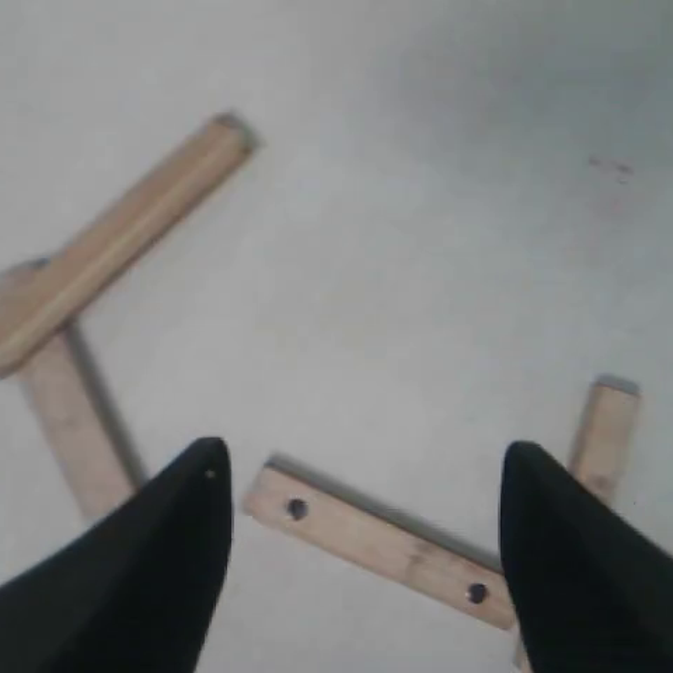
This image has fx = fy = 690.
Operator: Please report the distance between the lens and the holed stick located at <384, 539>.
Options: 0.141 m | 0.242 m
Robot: 0.242 m
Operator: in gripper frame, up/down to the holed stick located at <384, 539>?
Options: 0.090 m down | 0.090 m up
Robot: 0.090 m down
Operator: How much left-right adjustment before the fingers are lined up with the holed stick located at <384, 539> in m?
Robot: 0.006 m to the right
